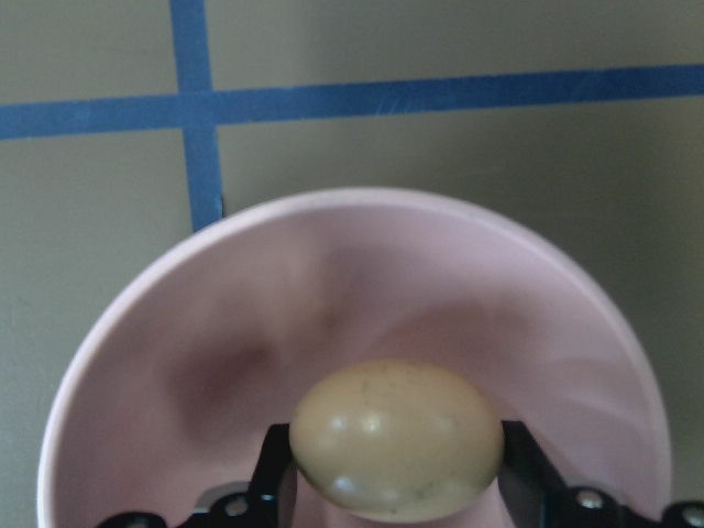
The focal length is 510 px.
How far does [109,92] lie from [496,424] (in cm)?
14.3

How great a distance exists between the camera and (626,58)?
0.159 metres

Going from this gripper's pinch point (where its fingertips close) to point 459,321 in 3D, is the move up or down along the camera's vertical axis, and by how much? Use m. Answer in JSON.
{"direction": "up", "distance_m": 0.041}

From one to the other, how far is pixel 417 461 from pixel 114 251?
10.5 cm

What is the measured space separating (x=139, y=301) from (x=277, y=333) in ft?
0.166

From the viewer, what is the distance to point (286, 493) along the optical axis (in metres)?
0.133

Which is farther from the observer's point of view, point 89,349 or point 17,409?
point 17,409

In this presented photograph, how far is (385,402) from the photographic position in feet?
0.418

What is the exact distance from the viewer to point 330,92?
0.153 meters

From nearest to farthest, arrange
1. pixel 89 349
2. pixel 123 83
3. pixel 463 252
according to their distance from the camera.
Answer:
pixel 89 349 < pixel 463 252 < pixel 123 83

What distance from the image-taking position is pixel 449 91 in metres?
0.156

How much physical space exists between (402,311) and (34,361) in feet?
0.370

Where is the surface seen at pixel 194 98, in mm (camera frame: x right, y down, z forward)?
(-48, -49, 150)

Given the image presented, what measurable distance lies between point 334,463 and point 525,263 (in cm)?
6.7

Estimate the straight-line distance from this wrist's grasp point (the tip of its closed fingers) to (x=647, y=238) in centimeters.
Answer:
10.6

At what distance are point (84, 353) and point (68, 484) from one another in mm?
30

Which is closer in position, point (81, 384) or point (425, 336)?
point (81, 384)

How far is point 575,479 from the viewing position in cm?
14.2

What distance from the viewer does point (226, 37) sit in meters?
0.149

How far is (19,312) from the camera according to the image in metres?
0.152

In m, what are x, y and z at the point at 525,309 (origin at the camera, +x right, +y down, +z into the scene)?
(0.045, 0.012, 0.135)

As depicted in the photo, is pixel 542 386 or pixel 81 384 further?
pixel 542 386

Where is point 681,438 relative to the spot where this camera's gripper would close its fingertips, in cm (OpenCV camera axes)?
(10.0, 0.2, 1.3)

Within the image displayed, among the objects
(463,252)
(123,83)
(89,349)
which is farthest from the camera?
(123,83)

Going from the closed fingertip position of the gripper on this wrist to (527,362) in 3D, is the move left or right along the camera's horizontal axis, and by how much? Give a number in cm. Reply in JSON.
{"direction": "right", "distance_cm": 3.7}

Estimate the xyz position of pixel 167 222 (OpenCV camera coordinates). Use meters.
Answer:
(-0.057, -0.012, 0.152)

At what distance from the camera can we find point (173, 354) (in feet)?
0.433
